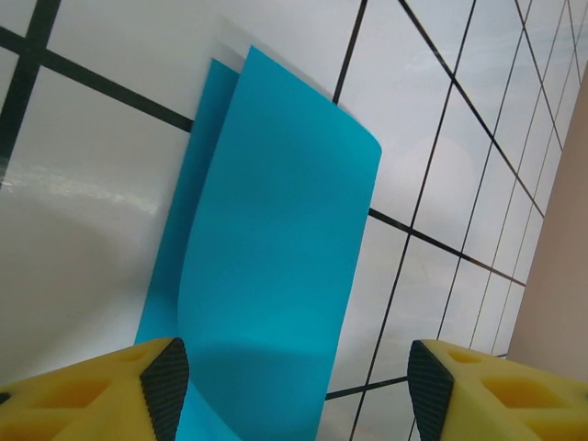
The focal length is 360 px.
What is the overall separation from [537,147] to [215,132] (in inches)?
16.73

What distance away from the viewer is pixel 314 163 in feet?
0.479

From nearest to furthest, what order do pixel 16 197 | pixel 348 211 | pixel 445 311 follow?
pixel 16 197, pixel 348 211, pixel 445 311

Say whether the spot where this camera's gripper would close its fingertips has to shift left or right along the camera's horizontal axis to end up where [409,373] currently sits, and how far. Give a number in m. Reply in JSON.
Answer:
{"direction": "right", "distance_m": 0.029}

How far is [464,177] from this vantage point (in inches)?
10.69

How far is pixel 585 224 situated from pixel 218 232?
608 millimetres

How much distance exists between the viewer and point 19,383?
68 mm

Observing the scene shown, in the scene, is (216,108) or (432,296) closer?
(216,108)

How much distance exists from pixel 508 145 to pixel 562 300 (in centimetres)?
32.9

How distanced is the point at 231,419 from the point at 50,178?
0.344 feet

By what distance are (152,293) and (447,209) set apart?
8.57 inches

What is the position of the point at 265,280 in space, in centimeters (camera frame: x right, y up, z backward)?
(-1.0, -2.2, -13.8)

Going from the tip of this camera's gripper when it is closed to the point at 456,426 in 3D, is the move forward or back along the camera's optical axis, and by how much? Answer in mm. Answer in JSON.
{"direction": "back", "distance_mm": 26}

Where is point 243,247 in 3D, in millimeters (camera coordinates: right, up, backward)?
(-17, -9, -128)

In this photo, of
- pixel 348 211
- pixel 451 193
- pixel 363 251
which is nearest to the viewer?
pixel 348 211

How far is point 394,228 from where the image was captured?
0.688 feet

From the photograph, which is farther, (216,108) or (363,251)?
(363,251)

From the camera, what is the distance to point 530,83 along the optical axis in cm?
34.6

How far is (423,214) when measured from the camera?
23.3 cm

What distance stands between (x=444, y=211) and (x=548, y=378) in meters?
0.199

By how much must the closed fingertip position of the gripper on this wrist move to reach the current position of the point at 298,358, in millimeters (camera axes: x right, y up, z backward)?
(1, -25, -65)

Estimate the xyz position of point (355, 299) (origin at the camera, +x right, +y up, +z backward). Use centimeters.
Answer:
(3.3, -4.1, -19.4)

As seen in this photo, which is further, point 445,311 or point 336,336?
point 445,311

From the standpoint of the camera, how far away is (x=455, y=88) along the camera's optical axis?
9.17 inches

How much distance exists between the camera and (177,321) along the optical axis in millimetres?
114

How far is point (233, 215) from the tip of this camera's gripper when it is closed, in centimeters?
5.2

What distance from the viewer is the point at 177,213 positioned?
112 millimetres
